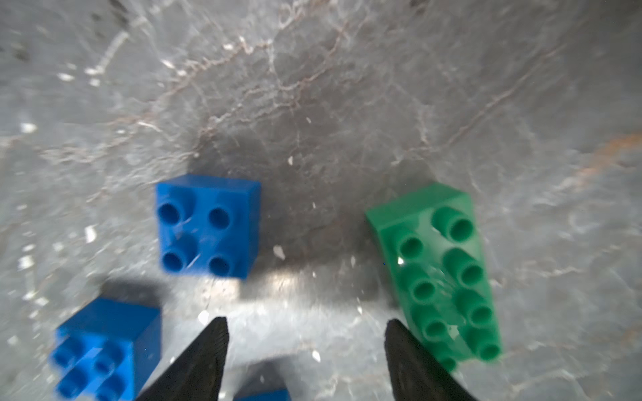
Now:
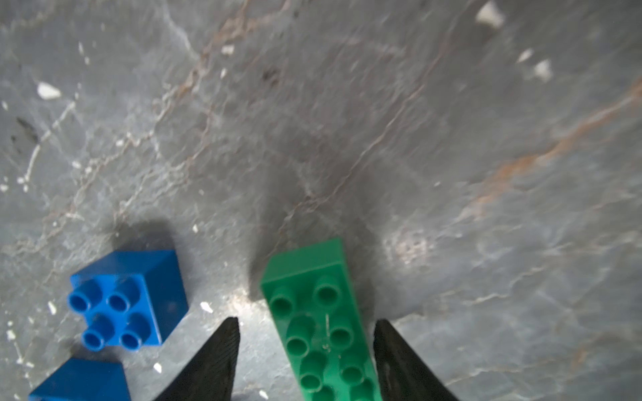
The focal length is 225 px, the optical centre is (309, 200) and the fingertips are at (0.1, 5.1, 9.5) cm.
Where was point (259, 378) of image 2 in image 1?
[316, 337]
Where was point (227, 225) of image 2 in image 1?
[328, 162]
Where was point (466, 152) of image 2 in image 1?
[584, 121]
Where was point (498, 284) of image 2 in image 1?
[578, 258]
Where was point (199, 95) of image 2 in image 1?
[336, 9]
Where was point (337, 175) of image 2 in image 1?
[457, 124]
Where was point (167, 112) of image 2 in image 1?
[295, 21]
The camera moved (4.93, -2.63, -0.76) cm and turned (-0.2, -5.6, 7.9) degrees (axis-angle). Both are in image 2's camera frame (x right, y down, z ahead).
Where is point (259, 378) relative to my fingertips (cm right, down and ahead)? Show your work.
Match in image 1: (316, 337)
Lens distortion: small
Without the rotation = (316, 337) rotated by (0.2, 5.6, -7.9) degrees = (357, 334)
Disparity in x = 357 − 259 = 98 px
Pixels from centre = 357 − 309 = 48 px
Depth = (focal length × move right − pixels from centre × move ahead) ÷ disparity = (225 × 4.93 − 48 × (-0.76)) ÷ 98 = (1109.25 − (-36.48)) ÷ 98 = 1145.73 ÷ 98 = 11.7 cm
Right of the camera ≈ -2.6 cm
Down from the camera ≈ 8.6 cm
Offset = (right, down, depth) − fingertips = (-2.6, 8.6, 11.7) − (0.1, 5.1, 9.5) = (-2.7, 3.5, 2.2) cm
Between the fingers? no
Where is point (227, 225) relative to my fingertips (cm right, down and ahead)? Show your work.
Match in image 1: (328, 162)
Lens distortion: small
Without the rotation = (328, 162) rotated by (0.2, 5.6, -7.9) degrees = (345, 157)
Disparity in x = 345 − 227 = 118 px
Pixels from centre = 345 − 309 = 36 px
Depth = (focal length × move right − pixels from centre × move ahead) ÷ disparity = (225 × 4.93 − 36 × (-0.76)) ÷ 118 = (1109.25 − (-27.36)) ÷ 118 = 1136.61 ÷ 118 = 9.6 cm
Right of the camera = (x − centre x) × depth ÷ focal length = (227 − 309) × 9.6 ÷ 225 = -3.5 cm
Down from the camera = (y − centre y) × depth ÷ focal length = (225 − 200) × 9.6 ÷ 225 = 1.1 cm
Offset = (right, down, depth) − fingertips = (-3.5, 1.1, 9.6) − (0.1, 5.1, 9.5) = (-3.6, -4.0, 0.1) cm
Between the fingers? no
